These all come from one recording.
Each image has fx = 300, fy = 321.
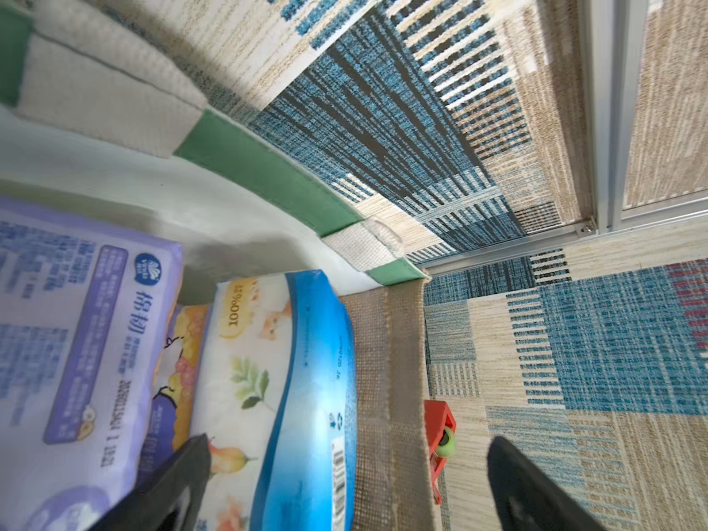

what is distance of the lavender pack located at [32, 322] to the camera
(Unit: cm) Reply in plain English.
11.5 cm.
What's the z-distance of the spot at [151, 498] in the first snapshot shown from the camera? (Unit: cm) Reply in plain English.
I'd say 6.5 cm.
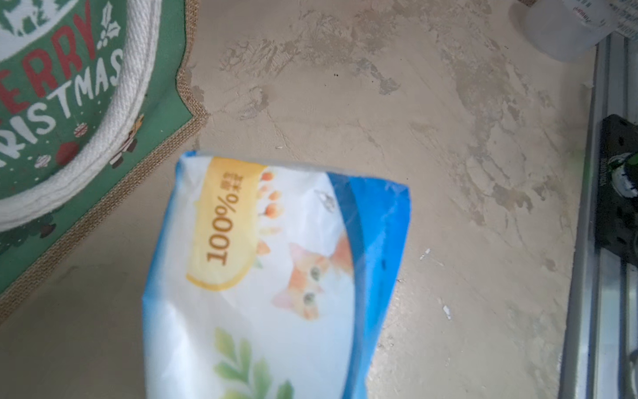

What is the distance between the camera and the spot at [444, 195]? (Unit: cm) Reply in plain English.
It's about 32.3 cm away.
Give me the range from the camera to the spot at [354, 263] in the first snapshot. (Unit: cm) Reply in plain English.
Maybe 18.6 cm.
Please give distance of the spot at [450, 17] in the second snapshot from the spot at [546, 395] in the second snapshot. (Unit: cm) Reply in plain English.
About 39.7 cm, straight-line.
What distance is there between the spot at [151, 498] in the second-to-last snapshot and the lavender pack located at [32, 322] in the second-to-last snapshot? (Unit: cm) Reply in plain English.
9.9 cm
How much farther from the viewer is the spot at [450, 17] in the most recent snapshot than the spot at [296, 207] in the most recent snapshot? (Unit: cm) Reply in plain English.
About 34.8 cm.
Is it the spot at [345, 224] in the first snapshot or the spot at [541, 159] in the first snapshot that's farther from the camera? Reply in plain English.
It's the spot at [541, 159] in the first snapshot.
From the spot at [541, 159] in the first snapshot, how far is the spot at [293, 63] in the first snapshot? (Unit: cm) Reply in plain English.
Just about 33.6 cm.
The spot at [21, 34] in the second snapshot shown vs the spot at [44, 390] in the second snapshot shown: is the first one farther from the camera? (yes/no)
No
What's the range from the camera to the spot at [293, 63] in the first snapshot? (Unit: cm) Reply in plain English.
It's roughly 25.7 cm from the lens.
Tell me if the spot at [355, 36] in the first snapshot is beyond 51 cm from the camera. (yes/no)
No
